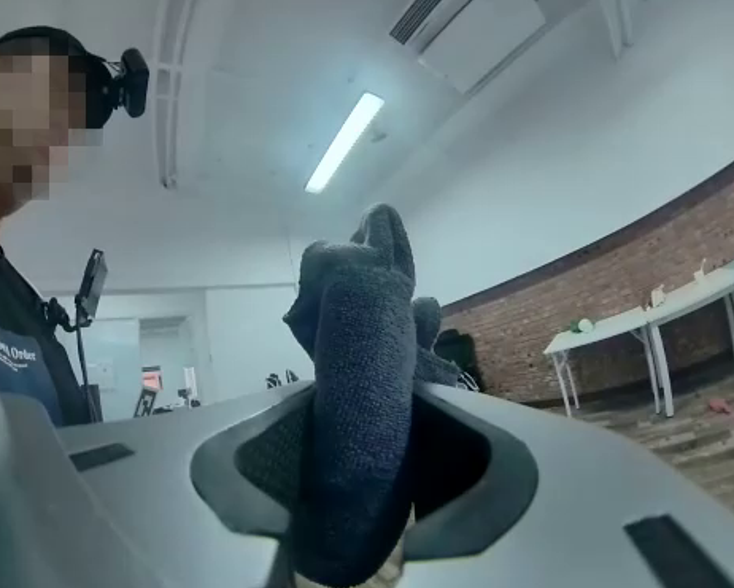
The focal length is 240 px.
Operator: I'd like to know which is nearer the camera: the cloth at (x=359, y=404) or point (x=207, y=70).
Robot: cloth at (x=359, y=404)
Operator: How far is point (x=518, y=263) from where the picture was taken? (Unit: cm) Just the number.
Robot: 226.3
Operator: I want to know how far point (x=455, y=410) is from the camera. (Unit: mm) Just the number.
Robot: 78
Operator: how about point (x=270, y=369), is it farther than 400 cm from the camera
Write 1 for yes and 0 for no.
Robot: 0
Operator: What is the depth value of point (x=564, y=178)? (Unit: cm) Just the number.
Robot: 175.5
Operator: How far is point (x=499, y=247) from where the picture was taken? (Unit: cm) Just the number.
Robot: 240.9
